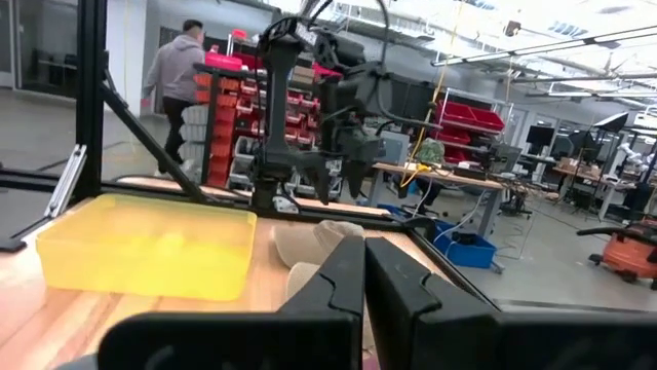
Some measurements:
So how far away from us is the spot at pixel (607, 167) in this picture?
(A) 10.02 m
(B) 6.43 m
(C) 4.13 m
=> (C)
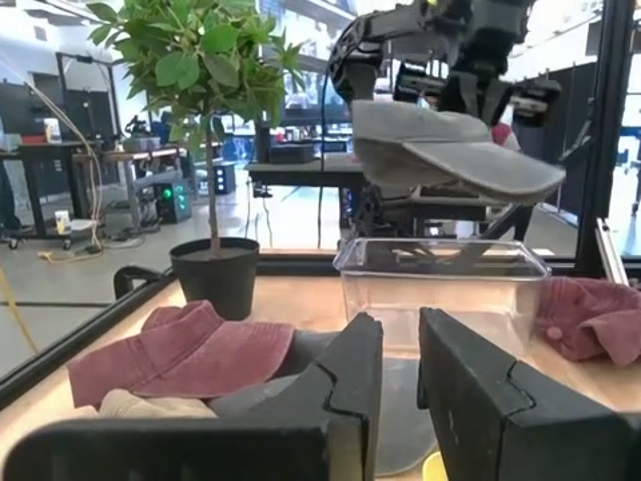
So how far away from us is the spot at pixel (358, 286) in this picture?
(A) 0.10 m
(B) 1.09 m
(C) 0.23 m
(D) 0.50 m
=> (D)
